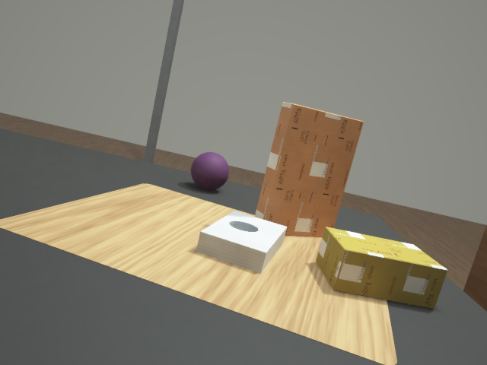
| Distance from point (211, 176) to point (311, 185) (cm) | 20 |
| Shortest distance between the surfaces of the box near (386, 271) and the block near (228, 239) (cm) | 5 |
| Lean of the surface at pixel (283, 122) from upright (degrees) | 0 |
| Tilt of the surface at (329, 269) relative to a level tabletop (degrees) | 90 |
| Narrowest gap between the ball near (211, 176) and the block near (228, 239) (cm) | 16 |
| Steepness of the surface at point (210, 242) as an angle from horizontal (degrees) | 90 |
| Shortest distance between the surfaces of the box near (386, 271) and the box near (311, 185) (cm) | 8 |
